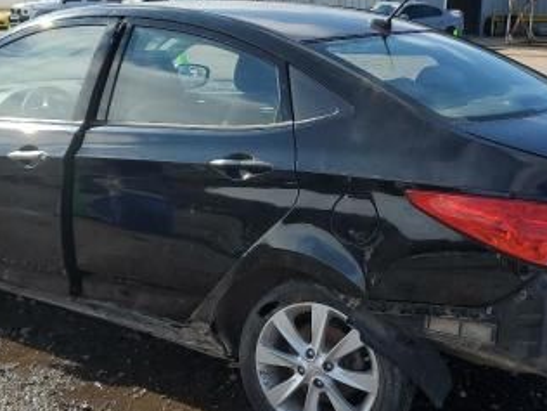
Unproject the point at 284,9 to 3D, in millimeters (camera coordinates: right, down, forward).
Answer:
(52, -911, 4072)

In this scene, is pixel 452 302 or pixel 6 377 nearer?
pixel 452 302

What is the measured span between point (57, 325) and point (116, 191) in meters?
1.17

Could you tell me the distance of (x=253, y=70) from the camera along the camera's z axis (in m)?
3.50

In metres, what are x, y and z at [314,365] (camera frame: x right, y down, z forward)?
(0.16, 0.62, 3.37)

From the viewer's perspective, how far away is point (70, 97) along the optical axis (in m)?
3.97

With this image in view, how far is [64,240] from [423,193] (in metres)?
1.73

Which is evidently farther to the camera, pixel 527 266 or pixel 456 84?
pixel 456 84

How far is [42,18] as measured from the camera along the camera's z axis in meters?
4.26

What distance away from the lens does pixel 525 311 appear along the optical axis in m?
2.91

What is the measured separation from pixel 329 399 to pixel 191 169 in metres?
1.06

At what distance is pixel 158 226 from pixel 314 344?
2.67ft

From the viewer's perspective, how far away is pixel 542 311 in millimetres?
2905

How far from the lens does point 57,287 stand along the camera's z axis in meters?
4.03

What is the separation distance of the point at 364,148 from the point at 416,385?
0.89 m

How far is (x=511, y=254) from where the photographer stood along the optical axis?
2.90 m

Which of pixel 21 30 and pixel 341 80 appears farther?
pixel 21 30

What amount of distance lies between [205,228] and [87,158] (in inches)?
26.9

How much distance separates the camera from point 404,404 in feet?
10.6

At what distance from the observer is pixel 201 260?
11.5 ft

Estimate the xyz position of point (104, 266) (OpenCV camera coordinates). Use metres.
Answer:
(-0.74, 0.27, 3.83)
